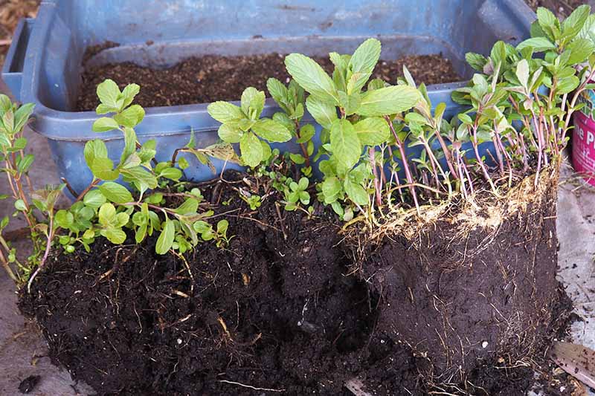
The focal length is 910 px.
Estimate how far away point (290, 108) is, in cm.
59.8
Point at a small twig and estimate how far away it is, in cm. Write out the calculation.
Position in the image: (250, 386)
Edges: (217, 380), (284, 391)
Size in the image = √((284 - 217)² + (391 - 380)²) = 68 px
True size ≈ 4.8 cm
Depth = focal length · true size / size in the image = 910 · 4.8 / 68 = 64.2 cm
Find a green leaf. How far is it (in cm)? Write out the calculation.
Position in the image: (388, 100)
Edges: (355, 111), (419, 94)
Size in the image = √((419 - 355)² + (111 - 94)²) = 66 px
True size ≈ 4.0 cm
Depth = focal length · true size / size in the image = 910 · 4.0 / 66 = 55.2 cm
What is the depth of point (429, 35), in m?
0.815
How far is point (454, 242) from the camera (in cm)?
60.4
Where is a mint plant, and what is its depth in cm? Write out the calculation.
Position in the image: (352, 120)
Edges: (346, 55), (361, 211)
Size in the image = √((361 - 346)² + (211 - 55)²) = 157 px
True size ≈ 9.7 cm
Depth = focal length · true size / size in the image = 910 · 9.7 / 157 = 56.2 cm
